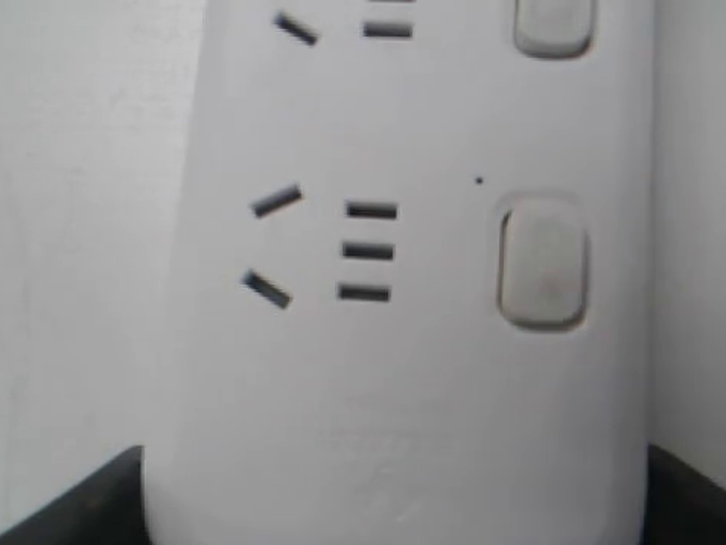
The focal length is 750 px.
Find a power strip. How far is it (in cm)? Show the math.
Location: (401, 427)
Edge pixels: (169, 305), (645, 314)
Span in the image = sqrt((645 - 169)**2 + (314 - 305)**2) = 476 px
True span ~ 6.8 cm
Depth = focal length * true span / span in the image = 750 * 6.8 / 476 = 10.7 cm
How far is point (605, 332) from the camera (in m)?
0.103
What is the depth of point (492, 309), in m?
0.104
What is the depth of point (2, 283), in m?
0.144
